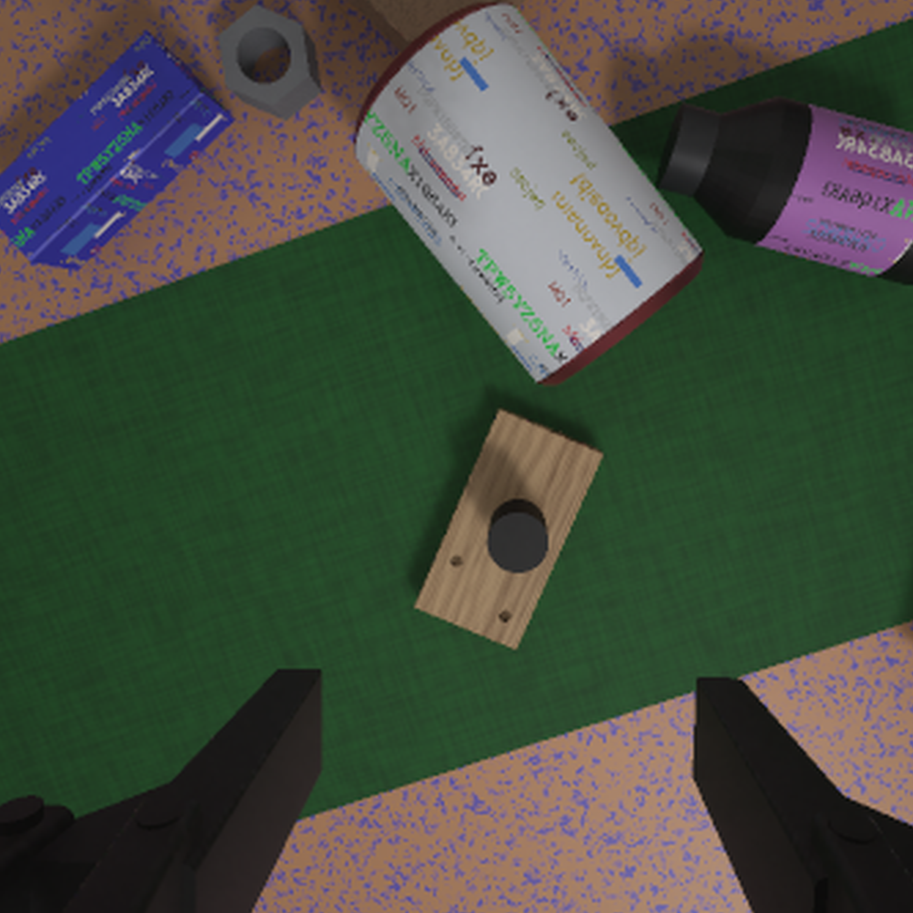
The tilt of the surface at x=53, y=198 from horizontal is 0 deg.
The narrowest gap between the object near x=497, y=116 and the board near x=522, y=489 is 0.022 m.
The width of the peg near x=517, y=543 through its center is 0.023 m.
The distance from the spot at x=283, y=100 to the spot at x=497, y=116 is 0.106 m.
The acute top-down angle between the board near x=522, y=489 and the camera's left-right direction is 67 deg.
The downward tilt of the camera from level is 80 deg.
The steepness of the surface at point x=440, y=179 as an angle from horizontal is 35 deg.
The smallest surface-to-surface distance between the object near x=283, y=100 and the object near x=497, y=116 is 0.039 m.
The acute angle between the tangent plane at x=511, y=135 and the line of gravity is 84 deg.
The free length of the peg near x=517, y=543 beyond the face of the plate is 0.025 m.
